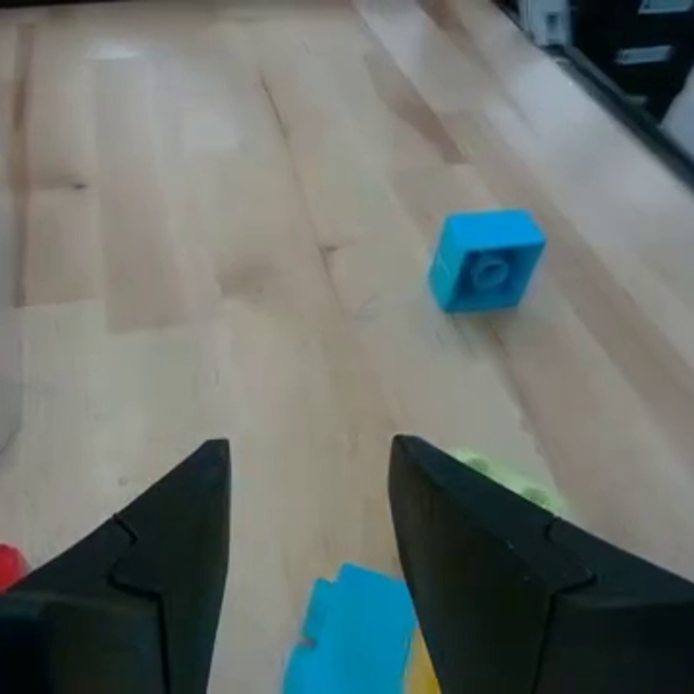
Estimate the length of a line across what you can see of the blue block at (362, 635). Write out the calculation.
Actual span ≈ 2.4 cm
Opposite edges: (302, 626), (409, 643)
Span in pixels = √((409 − 302)² + (643 − 626)²) = 108 px
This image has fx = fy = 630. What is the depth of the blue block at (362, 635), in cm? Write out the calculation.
Distance from the camera = focal length × actual span ÷ span in pixels = 630 × 2.4 ÷ 108 = 14.0 cm
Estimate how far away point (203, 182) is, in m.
0.290
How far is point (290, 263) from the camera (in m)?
0.256
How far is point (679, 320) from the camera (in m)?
0.238
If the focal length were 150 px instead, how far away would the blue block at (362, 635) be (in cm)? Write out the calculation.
Distance from the camera = focal length × actual span ÷ span in pixels = 150 × 2.4 ÷ 108 = 3.3 cm
